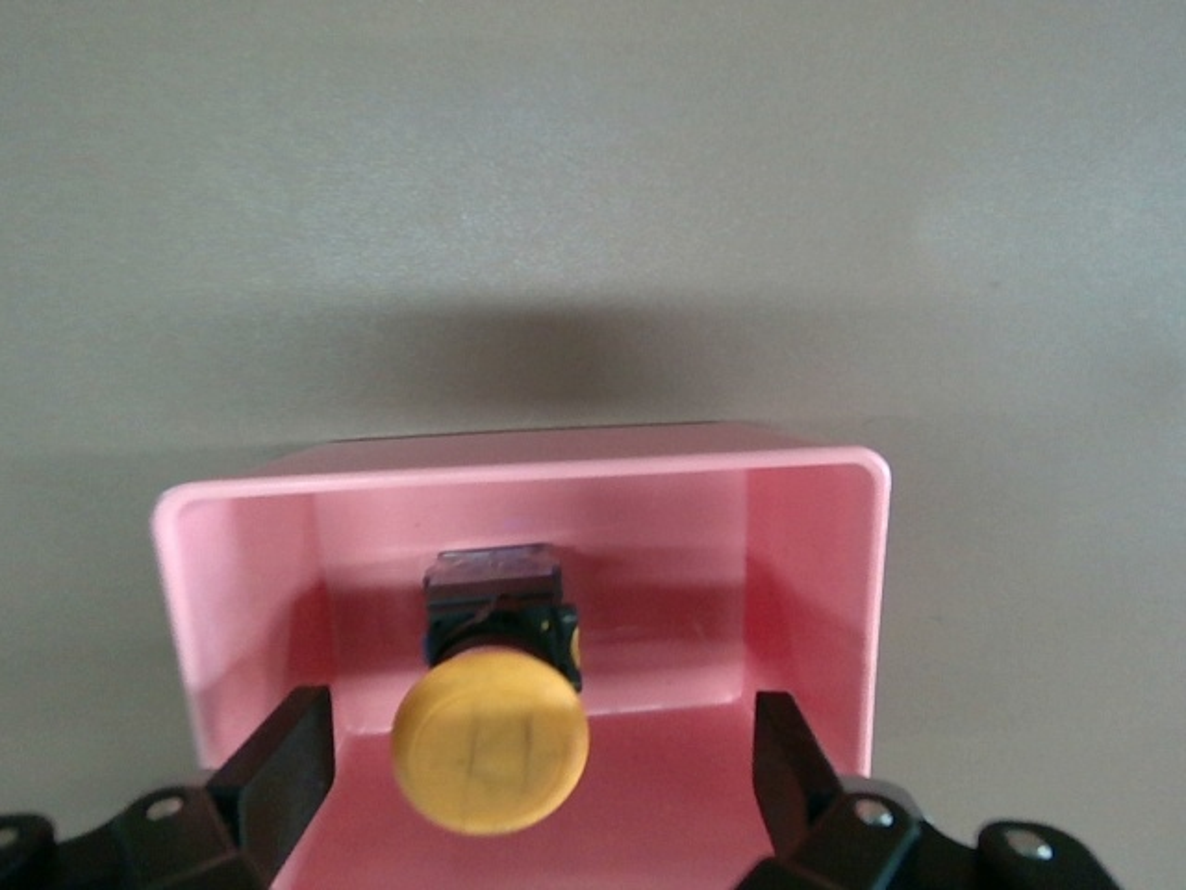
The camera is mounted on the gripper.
The yellow button remains still. In the picture, must the pink bin at (723, 546) travel down or up to get to it?
[A] up
[B] down
B
With the camera as the reference point, is the yellow button closer or farther than the pink bin at (723, 546)?
[A] closer
[B] farther
A
With respect to the pink bin at (723, 546), is the yellow button on the right or the left as seen in the photo?
[A] right
[B] left
B
Is the yellow button less than 25 millimeters wide?
[A] No
[B] Yes
A
